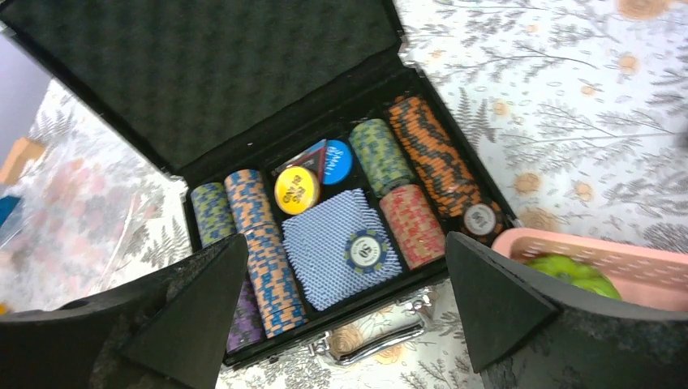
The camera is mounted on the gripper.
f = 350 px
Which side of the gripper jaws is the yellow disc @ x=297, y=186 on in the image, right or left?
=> left
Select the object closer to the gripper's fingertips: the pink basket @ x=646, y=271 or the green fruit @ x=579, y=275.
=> green fruit
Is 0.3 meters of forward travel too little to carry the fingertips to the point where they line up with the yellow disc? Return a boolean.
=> False
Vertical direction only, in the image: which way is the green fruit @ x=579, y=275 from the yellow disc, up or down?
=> down
